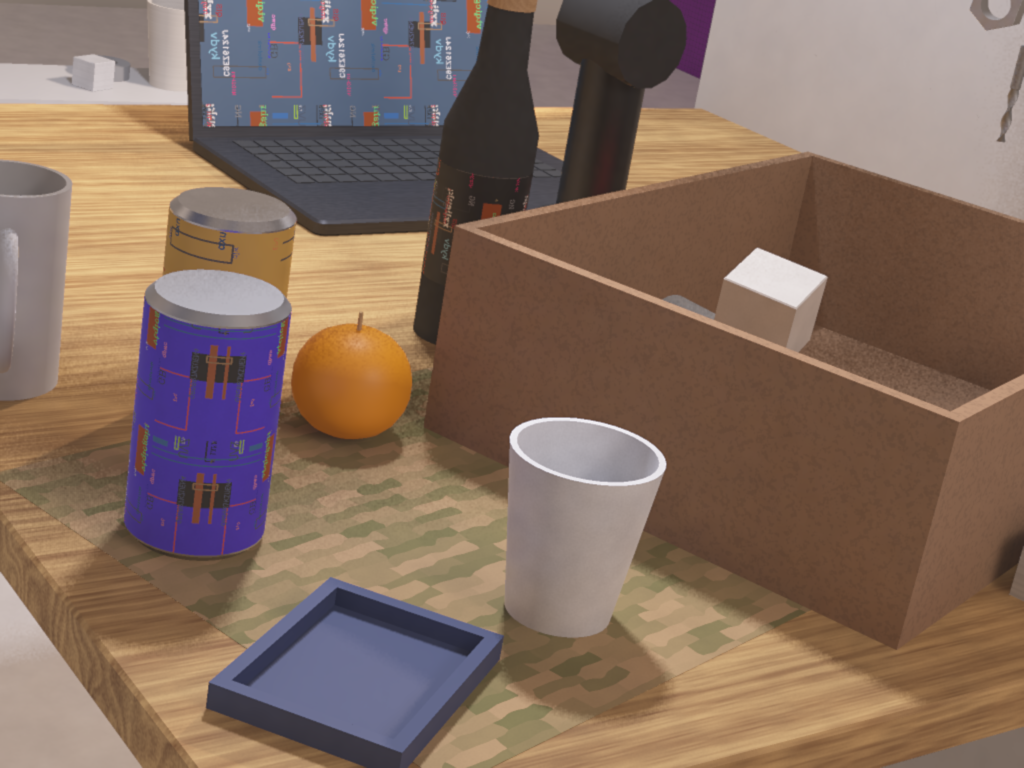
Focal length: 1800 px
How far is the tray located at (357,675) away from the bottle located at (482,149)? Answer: 43 centimeters
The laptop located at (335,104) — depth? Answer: 153 centimeters
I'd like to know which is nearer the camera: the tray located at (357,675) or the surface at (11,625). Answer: the tray located at (357,675)
